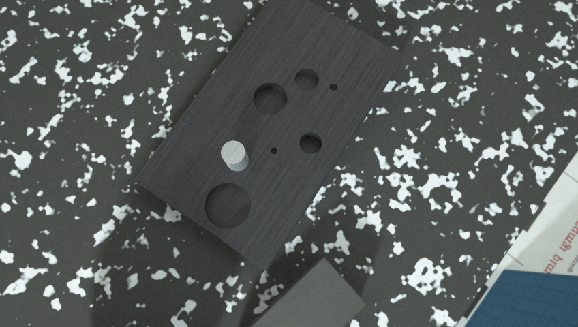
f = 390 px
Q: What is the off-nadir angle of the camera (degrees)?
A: 12
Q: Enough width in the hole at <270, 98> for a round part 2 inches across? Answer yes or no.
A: No.
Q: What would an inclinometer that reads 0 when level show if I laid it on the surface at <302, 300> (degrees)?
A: 0
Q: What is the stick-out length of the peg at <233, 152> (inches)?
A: 1
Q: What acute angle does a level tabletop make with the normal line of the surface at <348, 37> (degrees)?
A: 90
